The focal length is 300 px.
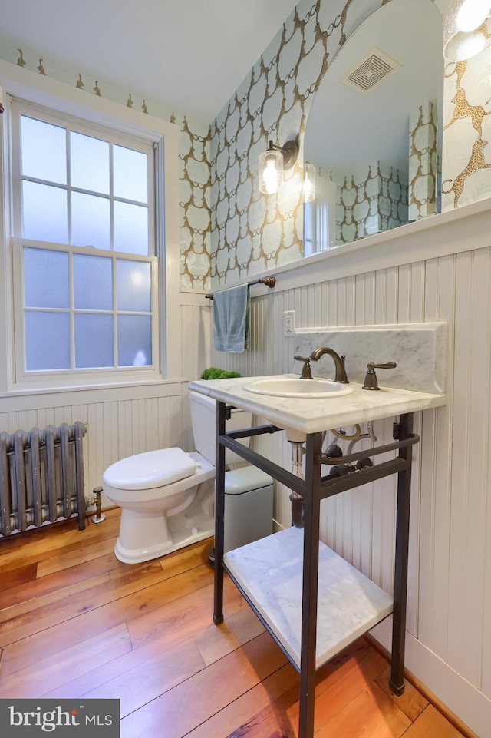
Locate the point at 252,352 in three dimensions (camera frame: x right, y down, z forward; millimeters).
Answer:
(36, -94, 1701)

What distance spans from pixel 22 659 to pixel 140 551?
0.52 metres

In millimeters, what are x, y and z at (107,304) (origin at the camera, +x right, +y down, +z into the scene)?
(-885, -412, 1946)

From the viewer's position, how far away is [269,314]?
5.10 feet

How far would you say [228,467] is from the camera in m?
1.68

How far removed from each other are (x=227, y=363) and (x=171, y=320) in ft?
1.60

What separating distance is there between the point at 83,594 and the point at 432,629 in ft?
4.18

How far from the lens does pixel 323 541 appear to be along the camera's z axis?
1.23 meters

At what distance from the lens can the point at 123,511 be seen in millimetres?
1479

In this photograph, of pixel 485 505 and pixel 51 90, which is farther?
pixel 51 90

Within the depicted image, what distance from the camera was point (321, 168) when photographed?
4.07 feet

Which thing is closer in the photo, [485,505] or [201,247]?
[485,505]

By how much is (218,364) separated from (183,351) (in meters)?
0.26

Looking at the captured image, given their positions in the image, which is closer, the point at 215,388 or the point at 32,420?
the point at 215,388

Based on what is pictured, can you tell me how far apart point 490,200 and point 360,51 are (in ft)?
2.70

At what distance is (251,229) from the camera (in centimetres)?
171

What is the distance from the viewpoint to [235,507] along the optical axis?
1396 millimetres

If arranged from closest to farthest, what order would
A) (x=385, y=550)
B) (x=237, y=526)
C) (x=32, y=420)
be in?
(x=385, y=550), (x=237, y=526), (x=32, y=420)

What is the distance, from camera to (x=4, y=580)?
4.33 ft

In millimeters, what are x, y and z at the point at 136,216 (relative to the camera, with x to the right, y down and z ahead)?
(-734, -1020, 2047)

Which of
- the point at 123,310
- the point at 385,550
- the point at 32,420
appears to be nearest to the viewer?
the point at 385,550

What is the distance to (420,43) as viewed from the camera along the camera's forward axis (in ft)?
2.92

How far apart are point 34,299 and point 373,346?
1.81 metres
